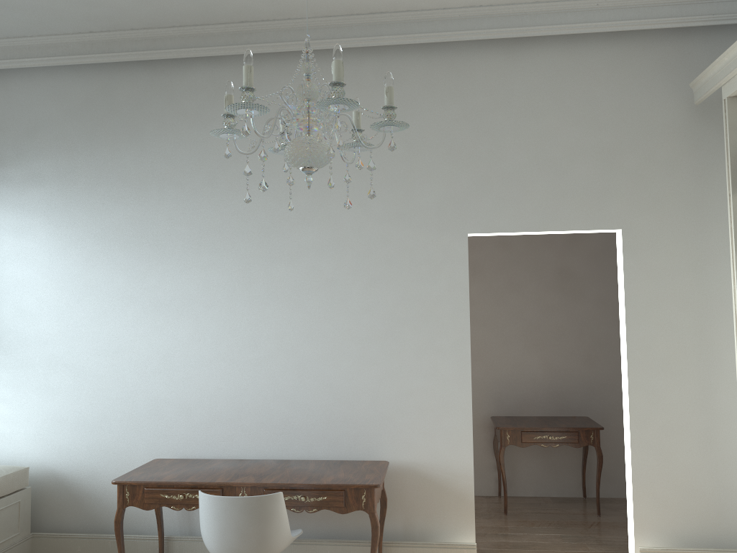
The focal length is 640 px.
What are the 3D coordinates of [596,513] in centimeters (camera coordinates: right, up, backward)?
(172, -179, -482)

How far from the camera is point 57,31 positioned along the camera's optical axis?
4.04 m

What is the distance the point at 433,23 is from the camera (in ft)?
12.7

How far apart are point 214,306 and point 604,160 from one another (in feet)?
8.35

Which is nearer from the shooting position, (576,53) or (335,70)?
(335,70)

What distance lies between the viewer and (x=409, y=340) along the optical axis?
12.7ft

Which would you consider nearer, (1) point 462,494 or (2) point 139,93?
(1) point 462,494

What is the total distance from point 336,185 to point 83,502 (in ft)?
8.39

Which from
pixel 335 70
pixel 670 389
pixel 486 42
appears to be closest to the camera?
pixel 335 70

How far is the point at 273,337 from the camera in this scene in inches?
156

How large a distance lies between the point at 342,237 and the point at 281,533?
1.76 metres

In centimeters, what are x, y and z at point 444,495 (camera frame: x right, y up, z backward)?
(45, -130, -379)

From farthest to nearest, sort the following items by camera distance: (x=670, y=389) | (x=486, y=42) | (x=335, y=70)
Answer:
1. (x=486, y=42)
2. (x=670, y=389)
3. (x=335, y=70)

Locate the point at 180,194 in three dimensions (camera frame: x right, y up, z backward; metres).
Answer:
(-1.21, 0.53, -4.09)

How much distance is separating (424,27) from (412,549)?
310 centimetres

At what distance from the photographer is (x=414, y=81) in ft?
13.0

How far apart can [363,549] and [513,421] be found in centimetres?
184

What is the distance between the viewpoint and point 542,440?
189 inches

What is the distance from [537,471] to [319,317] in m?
2.57

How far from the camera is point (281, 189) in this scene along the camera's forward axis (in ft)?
13.2

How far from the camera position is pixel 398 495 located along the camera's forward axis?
382 centimetres

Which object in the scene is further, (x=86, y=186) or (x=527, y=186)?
(x=86, y=186)

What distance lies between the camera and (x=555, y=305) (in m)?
5.37
